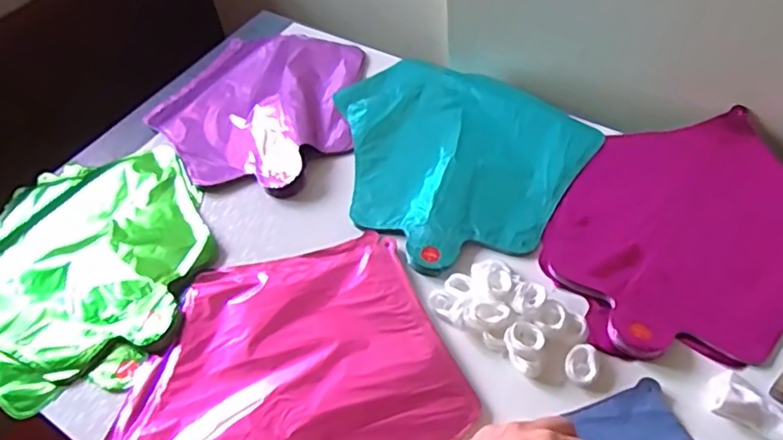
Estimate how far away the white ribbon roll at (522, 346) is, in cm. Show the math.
Edge pixels: (527, 321), (527, 377)
Physical size ≈ 3.9 cm
Size in the image = 377 - 321 = 56 px
Focal length ≈ 620 px
Distance from the camera = focal length × physical size / size in the image = 620 × 3.9 / 56 = 43.2 cm
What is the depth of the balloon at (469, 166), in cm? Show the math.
Edge pixels: (352, 137), (605, 137)
Physical size ≈ 24.1 cm
Size in the image = 605 - 352 = 253 px
Distance from the camera = focal length × physical size / size in the image = 620 × 24.1 / 253 = 59.1 cm
